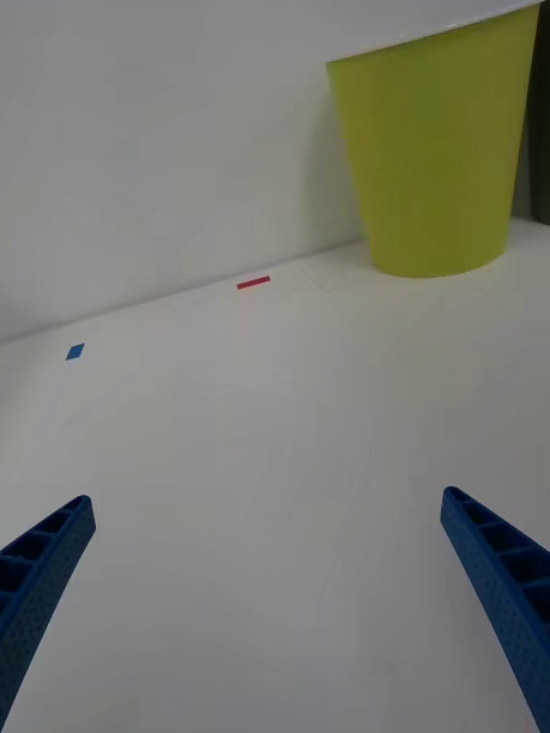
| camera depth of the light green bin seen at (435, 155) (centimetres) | 44.9 |
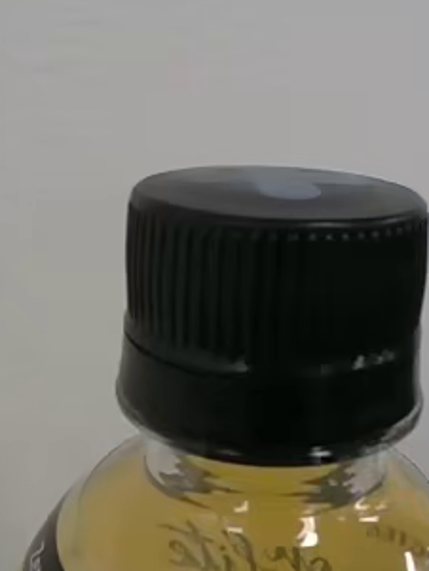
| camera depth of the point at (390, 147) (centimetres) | 24.3 |
